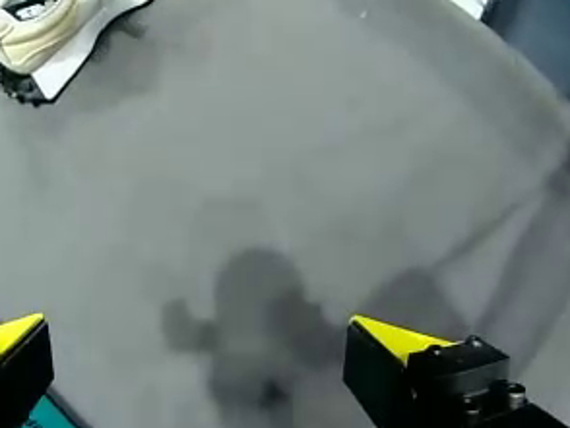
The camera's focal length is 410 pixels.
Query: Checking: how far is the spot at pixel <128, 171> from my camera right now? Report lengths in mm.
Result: Approximately 343 mm.
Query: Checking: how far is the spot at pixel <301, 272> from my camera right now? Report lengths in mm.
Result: Approximately 344 mm.
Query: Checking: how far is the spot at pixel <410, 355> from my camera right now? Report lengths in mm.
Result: Approximately 90 mm.
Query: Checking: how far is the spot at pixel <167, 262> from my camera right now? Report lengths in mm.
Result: Approximately 330 mm.
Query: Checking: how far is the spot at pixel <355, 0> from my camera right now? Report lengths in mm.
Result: Approximately 422 mm.
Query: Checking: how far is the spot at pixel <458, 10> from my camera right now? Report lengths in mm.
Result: Approximately 443 mm.
